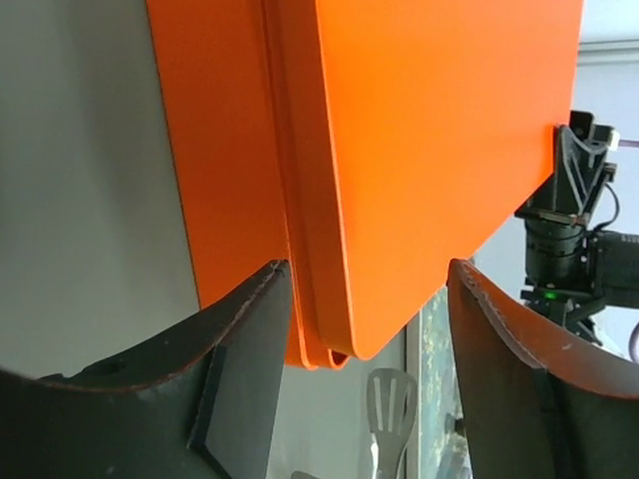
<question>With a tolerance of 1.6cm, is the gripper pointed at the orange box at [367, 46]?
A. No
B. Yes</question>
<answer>A</answer>
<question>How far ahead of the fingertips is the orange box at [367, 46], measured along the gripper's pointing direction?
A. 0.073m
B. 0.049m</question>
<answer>A</answer>
